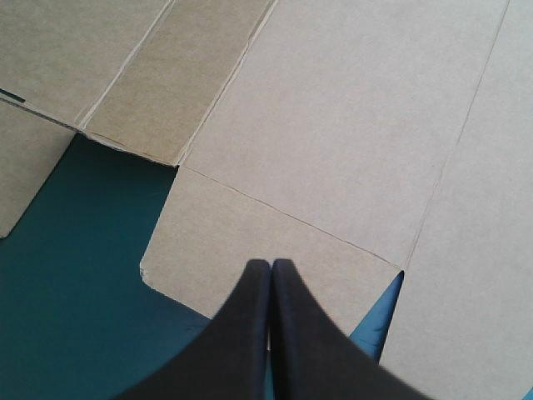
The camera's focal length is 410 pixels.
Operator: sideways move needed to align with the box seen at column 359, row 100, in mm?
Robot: right: 74
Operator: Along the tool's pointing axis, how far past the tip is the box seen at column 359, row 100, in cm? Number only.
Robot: 23.1
